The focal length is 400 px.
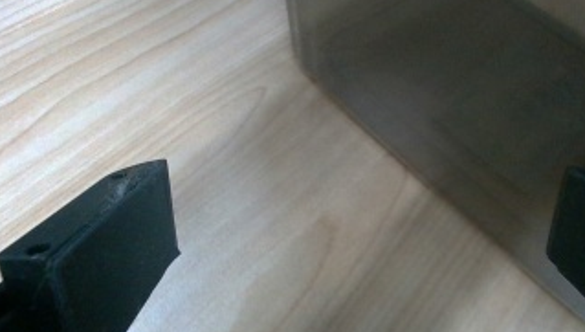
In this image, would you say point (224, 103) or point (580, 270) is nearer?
point (580, 270)

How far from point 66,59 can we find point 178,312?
12.4 cm

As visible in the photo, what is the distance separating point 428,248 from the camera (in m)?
0.143

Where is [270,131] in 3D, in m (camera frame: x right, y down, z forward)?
(-0.009, -0.014, 0.167)

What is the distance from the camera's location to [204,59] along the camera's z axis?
18.4 centimetres

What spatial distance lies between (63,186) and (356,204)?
11.1cm

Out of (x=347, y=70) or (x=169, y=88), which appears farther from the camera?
(x=169, y=88)

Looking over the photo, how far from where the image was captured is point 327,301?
136 millimetres

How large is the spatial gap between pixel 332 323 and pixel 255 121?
0.279ft

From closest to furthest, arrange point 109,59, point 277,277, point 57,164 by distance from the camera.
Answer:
point 277,277 < point 57,164 < point 109,59

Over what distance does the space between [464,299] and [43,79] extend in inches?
7.56

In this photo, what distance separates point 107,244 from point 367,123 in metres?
0.116

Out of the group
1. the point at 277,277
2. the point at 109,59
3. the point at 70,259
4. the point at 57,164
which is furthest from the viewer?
the point at 109,59

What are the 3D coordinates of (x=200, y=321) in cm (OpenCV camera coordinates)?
(-3.0, 5.1, 13.3)

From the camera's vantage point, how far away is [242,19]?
0.642 feet

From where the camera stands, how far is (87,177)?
0.158 m

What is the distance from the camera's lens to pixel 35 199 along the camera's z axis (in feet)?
0.504

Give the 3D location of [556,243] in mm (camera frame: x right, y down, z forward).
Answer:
(58, 17, 83)

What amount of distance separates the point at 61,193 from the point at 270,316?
9.0 cm

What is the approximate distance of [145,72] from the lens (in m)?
0.180

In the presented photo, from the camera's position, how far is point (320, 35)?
5.98 inches

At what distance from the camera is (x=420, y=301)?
0.135 metres

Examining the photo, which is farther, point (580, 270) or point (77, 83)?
point (77, 83)
